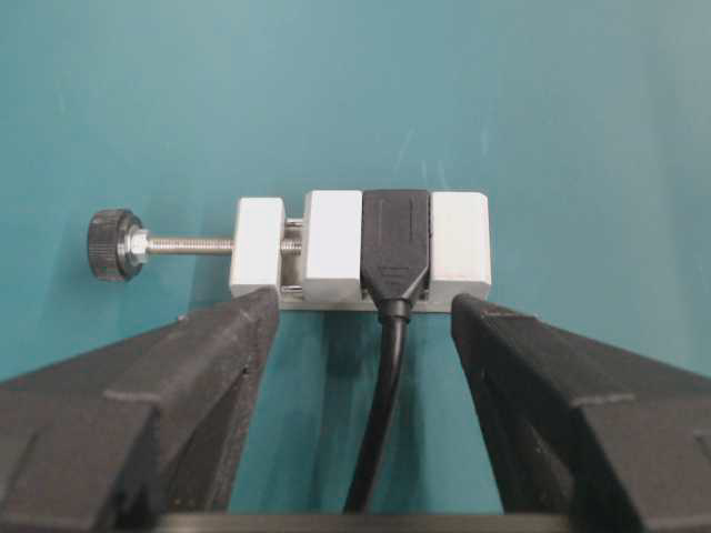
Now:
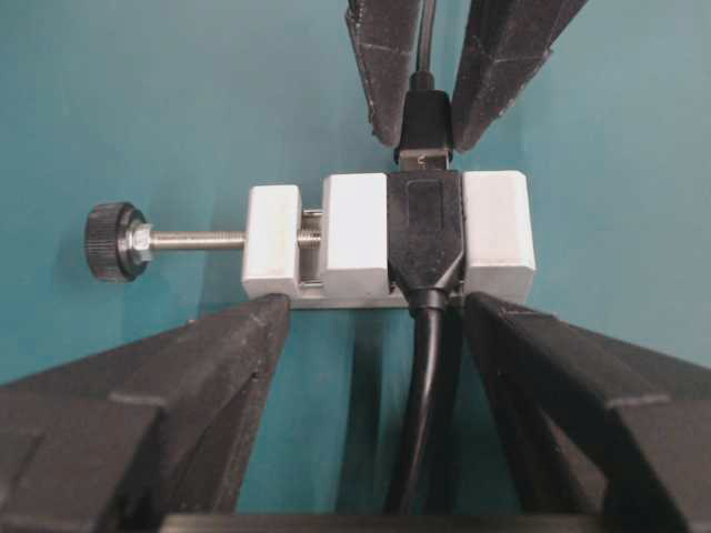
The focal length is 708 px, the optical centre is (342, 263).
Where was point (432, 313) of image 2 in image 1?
[398, 321]
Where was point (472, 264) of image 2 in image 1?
[436, 278]
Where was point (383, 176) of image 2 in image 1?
[359, 193]
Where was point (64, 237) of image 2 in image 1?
[65, 239]
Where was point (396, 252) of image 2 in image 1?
[368, 264]
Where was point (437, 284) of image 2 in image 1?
[403, 295]
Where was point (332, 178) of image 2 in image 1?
[313, 193]
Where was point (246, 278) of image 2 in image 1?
[232, 283]
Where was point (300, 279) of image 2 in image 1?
[282, 285]
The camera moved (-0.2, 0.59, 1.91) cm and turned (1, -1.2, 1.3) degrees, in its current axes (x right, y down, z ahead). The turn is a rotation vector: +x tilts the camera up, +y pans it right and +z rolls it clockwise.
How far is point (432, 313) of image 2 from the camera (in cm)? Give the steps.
Match in image 1: (398, 321)
Lens distortion: small
Without the rotation = (398, 321) rotated by (-1, 1.2, -1.3) degrees = (414, 332)
Disparity in y = 332 - 313 = 19 px
Pixels from centre = 332 - 263 = 69 px
Depth = (focal length · move down - pixels from centre · move ahead) / disparity = (708 · 0.59 - 69 · 1.91) / 19 = (417.72 - 131.79) / 19 = 285.93 / 19 = 15.0 cm
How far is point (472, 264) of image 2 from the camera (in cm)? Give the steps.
Match in image 1: (436, 278)
Lens distortion: small
Without the rotation = (436, 278) rotated by (-1, 1.2, -1.3) degrees = (452, 288)
Disparity in y = 288 - 264 = 24 px
Pixels from centre = 288 - 263 = 25 px
Depth = (focal length · move down - pixels from centre · move ahead) / disparity = (708 · 0.59 - 25 · 1.91) / 24 = (417.72 - 47.75) / 24 = 369.97 / 24 = 15.4 cm
